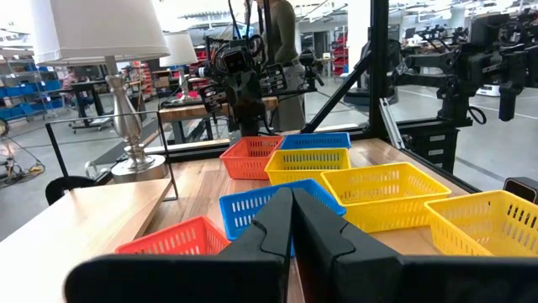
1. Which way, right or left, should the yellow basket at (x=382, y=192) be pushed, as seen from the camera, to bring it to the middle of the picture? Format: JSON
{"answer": "left"}
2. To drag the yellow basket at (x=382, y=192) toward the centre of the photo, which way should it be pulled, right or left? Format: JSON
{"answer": "left"}
